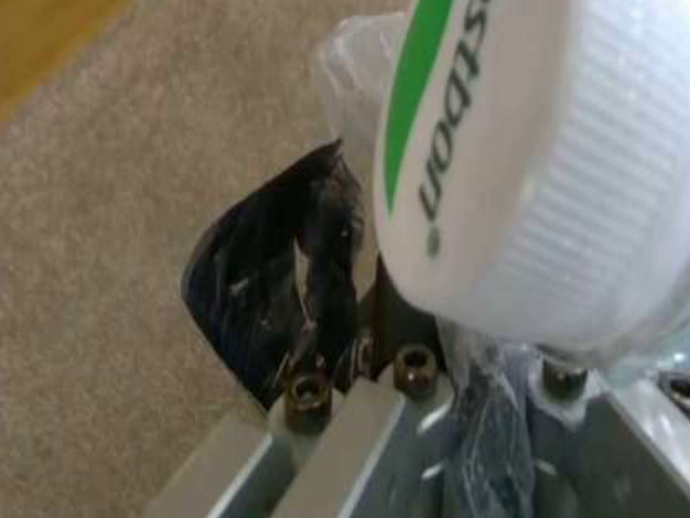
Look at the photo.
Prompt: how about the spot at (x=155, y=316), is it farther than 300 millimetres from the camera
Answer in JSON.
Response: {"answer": true}

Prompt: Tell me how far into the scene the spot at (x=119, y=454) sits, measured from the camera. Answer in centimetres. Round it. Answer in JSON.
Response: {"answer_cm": 40}

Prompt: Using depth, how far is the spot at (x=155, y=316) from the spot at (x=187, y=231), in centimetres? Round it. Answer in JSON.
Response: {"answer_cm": 6}

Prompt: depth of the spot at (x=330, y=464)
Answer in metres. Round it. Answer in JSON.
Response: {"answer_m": 0.08}

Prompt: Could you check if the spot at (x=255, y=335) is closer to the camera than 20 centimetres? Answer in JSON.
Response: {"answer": true}

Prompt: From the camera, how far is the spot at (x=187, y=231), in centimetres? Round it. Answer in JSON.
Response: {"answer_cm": 47}

